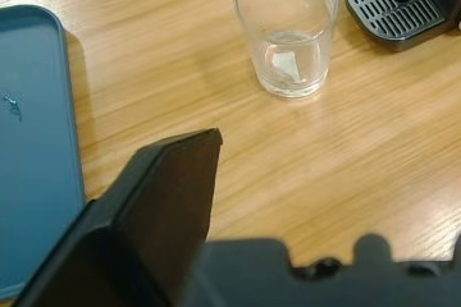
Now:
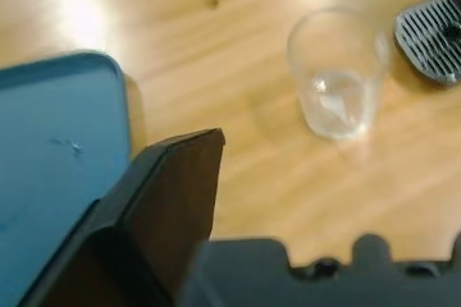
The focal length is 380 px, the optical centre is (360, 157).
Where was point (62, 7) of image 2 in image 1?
out of view
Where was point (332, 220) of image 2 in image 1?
[285, 175]
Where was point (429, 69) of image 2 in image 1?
[380, 31]
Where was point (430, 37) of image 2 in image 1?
[381, 0]
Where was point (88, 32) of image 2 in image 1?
out of view
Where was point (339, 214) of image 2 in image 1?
[293, 169]
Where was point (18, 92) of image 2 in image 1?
out of view
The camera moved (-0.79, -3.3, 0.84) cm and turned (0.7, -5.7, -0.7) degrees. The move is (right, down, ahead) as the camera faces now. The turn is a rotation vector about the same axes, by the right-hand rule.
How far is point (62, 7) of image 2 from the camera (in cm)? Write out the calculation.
In image 1: out of view, so can't triangulate
Estimated depth ≈ 36.4 cm
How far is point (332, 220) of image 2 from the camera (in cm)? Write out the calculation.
In image 1: (285, 175)
Lens distortion: small
Corrected for the turn = (285, 175) rotated by (-0.7, 5.7, 0.7) degrees = (323, 179)
Shift in y = 179 - 220 = -41 px
Pixels from centre = 179 - 157 = 22 px
Depth = (focal length * move down - pixels from centre * move ahead) / shift = (380 * (-3.3) - 22 * 0.84) / (-41) = (-1254 - 18.48) / (-41) = -1272.48 / (-41) = 31.0 cm
